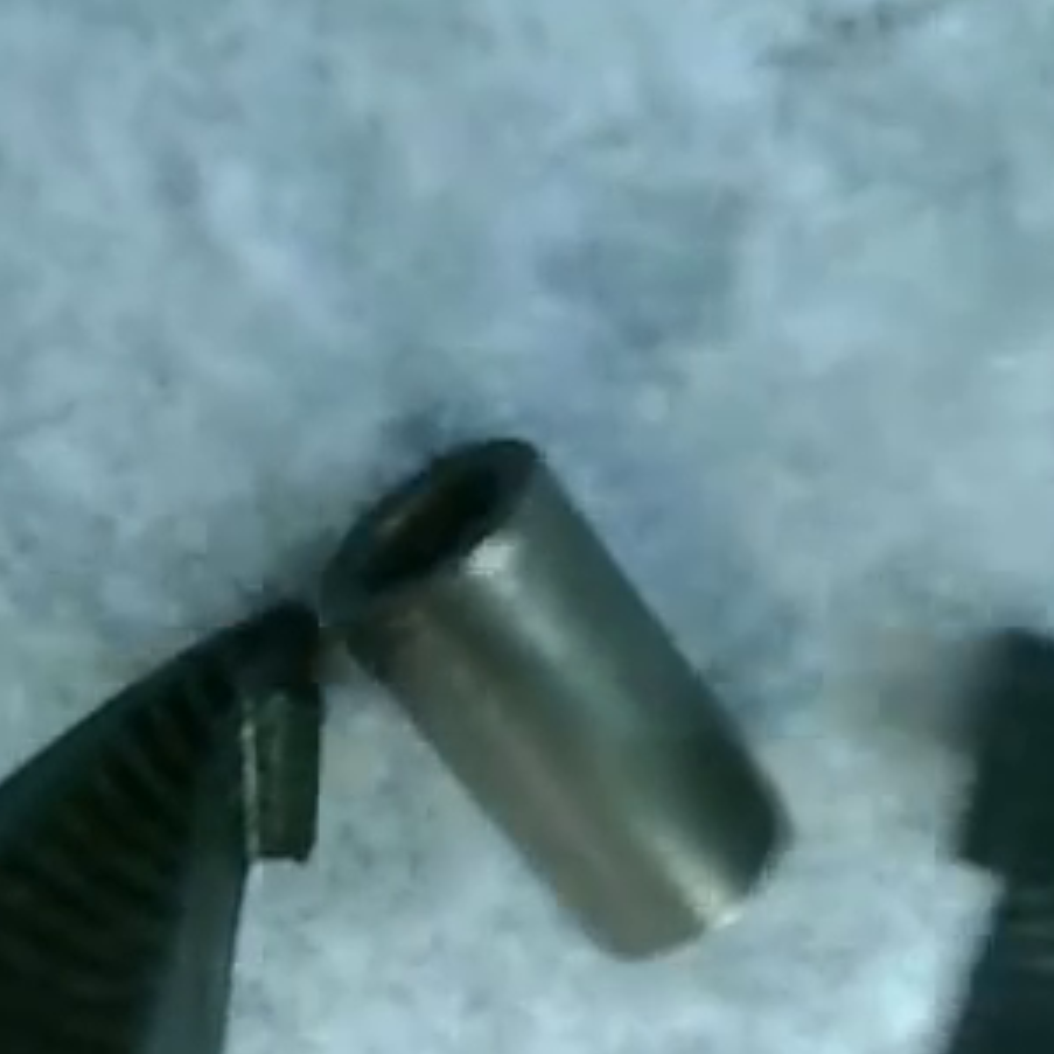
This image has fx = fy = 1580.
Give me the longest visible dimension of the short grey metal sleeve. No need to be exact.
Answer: Approx. 4 cm.
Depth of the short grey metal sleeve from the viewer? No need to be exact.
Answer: Approx. 10 cm.
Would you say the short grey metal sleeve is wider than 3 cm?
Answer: No.
